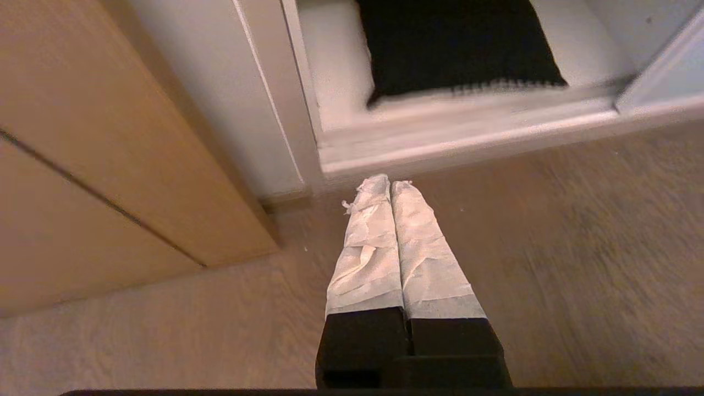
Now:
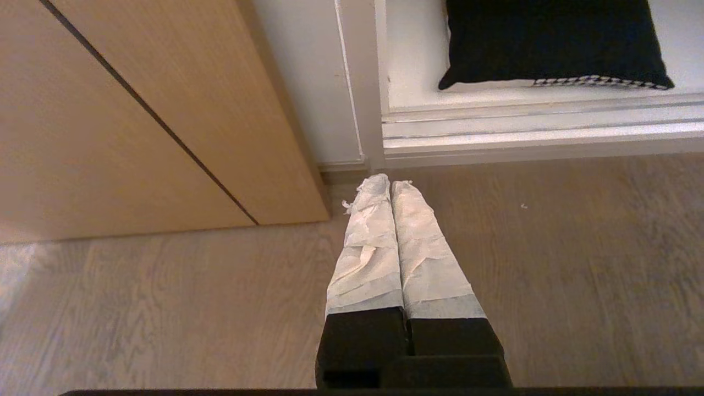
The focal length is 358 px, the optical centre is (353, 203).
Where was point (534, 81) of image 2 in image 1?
[453, 91]
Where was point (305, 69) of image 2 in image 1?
[231, 110]
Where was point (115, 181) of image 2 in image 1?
[37, 251]
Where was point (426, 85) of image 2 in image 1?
[355, 106]
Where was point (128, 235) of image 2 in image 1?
[62, 301]
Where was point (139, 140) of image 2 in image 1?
[60, 207]
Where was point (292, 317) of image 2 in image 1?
[255, 356]
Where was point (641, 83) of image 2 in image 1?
[542, 86]
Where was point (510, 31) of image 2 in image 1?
[424, 48]
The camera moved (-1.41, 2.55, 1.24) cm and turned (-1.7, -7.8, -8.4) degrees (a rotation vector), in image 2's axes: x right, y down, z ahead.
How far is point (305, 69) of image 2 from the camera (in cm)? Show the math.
Same point in image 1: (231, 110)
Lens distortion: small
Corrected for the turn = (231, 110) rotated by (1.7, 7.8, 8.4) degrees = (297, 89)
Shift in y = 89 - 69 = 20 px
Pixels from centre = 89 - 203 = -114 px
Depth = (focal length * move down - pixels from centre * move ahead) / shift = (358 * 2.55 - (-114) * 1.24) / 20 = (912.9 - (-141.36)) / 20 = 1054.26 / 20 = 52.7 cm
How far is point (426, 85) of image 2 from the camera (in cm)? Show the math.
Same point in image 1: (355, 106)
Lens distortion: small
Corrected for the turn = (355, 106) rotated by (1.7, 7.8, 8.4) degrees = (419, 98)
Shift in y = 98 - 85 = 13 px
Pixels from centre = 98 - 203 = -105 px
Depth = (focal length * move down - pixels from centre * move ahead) / shift = (358 * 2.55 - (-105) * 1.24) / 13 = (912.9 - (-130.2)) / 13 = 1043.1 / 13 = 80.2 cm
